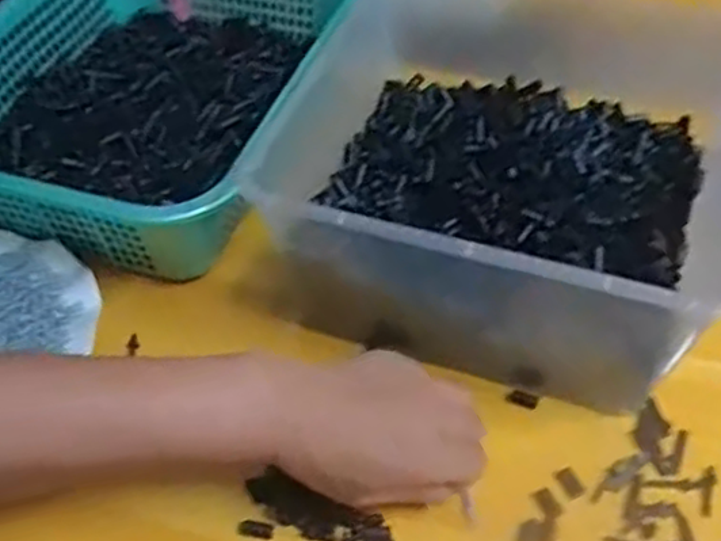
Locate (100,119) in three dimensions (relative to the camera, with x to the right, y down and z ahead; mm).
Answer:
(-211, -122, 698)

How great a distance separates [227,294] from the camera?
0.66 metres

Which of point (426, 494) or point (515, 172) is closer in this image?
point (426, 494)

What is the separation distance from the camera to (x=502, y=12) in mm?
764

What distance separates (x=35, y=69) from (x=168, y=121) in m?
0.15

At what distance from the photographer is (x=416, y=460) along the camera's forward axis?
458 millimetres

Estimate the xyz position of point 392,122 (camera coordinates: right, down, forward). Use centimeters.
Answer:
(2.5, -11.6, 68.6)

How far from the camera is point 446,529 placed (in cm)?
51.5

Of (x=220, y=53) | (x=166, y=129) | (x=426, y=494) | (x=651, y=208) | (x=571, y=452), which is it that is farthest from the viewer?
(x=220, y=53)

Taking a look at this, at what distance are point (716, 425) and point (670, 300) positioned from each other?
0.490 feet

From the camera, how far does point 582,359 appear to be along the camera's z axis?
58.3 centimetres

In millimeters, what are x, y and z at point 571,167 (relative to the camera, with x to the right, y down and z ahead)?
(157, -77, 653)

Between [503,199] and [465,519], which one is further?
[503,199]

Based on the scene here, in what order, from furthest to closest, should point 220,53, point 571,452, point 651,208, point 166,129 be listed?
point 220,53
point 166,129
point 651,208
point 571,452

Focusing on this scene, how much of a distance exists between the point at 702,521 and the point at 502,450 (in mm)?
125

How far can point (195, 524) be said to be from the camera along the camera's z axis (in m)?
0.51

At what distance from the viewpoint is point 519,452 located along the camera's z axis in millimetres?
547

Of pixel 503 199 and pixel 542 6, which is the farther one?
pixel 542 6

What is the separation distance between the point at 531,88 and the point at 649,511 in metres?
0.35

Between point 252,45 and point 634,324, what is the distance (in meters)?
0.47

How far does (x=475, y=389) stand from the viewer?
0.57 meters

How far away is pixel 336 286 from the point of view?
0.60 meters

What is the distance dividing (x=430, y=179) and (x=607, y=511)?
0.920 ft
